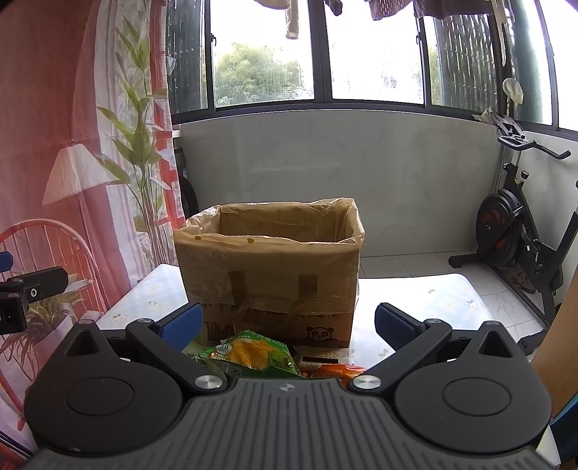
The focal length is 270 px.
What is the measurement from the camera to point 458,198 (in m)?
1.630

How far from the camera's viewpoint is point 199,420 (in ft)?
0.140

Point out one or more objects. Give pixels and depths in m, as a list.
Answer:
- table (434, 293): 0.585 m
- snack packets (253, 354): 0.322 m
- plastic-lined cardboard box (269, 268): 0.395 m

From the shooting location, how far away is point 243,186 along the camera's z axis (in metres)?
1.677

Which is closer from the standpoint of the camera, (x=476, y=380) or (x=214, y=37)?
(x=476, y=380)

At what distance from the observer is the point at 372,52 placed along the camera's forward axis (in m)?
1.420

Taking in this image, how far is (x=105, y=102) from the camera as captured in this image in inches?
21.87

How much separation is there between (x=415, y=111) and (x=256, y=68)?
109.8cm

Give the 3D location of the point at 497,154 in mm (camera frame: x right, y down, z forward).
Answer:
(1535, -614, 1455)

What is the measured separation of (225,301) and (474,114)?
2.045 meters

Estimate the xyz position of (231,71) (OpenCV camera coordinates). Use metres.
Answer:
(-0.366, -1.106, 1.508)

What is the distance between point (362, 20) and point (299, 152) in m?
1.069

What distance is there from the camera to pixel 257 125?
5.012ft

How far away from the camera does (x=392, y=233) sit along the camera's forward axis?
176.9cm

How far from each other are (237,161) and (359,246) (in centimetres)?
140.5

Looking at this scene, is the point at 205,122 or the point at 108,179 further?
the point at 205,122

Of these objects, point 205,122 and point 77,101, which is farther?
point 205,122

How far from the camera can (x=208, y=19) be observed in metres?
1.329
